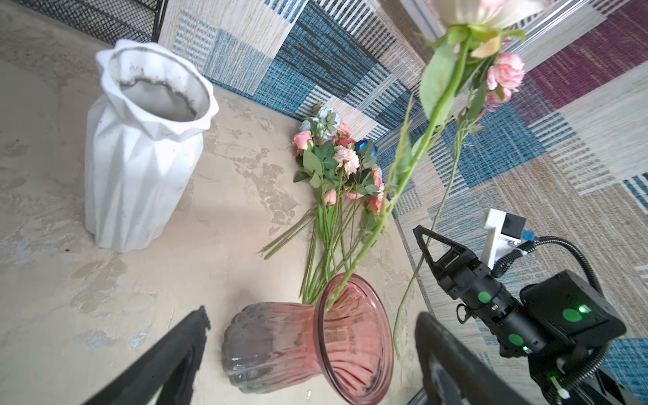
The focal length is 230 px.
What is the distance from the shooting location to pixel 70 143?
12.01 inches

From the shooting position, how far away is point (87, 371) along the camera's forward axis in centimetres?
23.3

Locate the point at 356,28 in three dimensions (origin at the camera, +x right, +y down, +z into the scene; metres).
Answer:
(0.108, -0.368, 0.533)

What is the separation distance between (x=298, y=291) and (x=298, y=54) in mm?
508

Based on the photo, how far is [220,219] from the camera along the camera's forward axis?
1.301 ft

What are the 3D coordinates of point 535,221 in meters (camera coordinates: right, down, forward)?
(0.585, 0.062, 0.590)

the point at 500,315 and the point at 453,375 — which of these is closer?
the point at 453,375

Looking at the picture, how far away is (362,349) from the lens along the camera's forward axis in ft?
0.760

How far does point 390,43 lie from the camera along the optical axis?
1.924ft

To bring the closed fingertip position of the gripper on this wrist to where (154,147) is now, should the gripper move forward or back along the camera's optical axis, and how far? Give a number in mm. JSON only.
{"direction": "forward", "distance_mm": 66}

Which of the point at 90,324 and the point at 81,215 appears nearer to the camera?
the point at 90,324

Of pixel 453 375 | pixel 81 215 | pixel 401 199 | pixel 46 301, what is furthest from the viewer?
pixel 401 199

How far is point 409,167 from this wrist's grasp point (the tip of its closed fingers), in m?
0.131

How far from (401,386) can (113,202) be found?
618 mm

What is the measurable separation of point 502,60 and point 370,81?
0.564 m

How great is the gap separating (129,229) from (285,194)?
31.4 centimetres

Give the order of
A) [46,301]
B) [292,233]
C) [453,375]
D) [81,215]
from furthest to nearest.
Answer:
[292,233] → [81,215] → [46,301] → [453,375]

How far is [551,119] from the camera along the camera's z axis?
0.587m

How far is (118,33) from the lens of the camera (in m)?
0.390

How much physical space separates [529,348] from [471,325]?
17.50 inches

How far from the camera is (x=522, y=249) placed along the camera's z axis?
0.326 meters

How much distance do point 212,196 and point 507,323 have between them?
48.6 centimetres

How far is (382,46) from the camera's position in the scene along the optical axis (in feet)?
1.933

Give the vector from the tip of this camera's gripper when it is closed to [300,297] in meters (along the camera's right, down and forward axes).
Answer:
(-0.020, 0.131, 0.339)

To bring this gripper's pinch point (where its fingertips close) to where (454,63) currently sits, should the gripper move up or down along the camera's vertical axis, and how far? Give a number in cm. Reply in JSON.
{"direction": "up", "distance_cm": 13.7}

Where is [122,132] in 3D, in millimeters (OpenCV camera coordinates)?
(-127, -39, 152)

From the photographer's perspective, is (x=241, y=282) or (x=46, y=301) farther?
(x=241, y=282)
